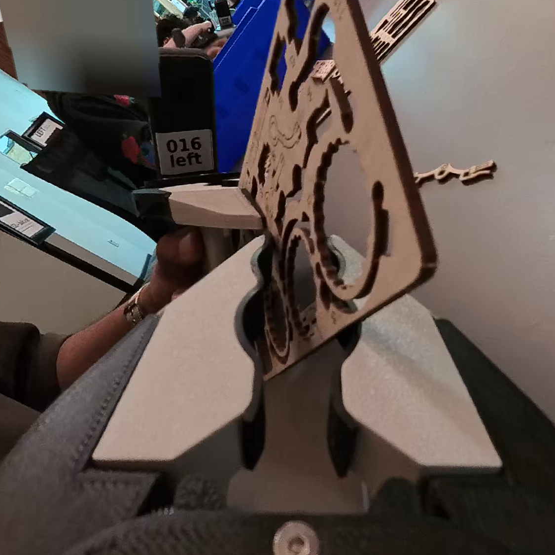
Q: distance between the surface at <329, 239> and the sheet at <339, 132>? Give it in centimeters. Approximately 4.2 centimeters
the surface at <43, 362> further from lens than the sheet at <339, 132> Yes
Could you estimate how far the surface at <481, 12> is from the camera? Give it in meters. Approximately 0.277 meters
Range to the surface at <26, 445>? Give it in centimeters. Approximately 6.9 centimeters
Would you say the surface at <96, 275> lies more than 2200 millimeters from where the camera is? No
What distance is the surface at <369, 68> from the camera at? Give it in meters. Approximately 0.075 meters
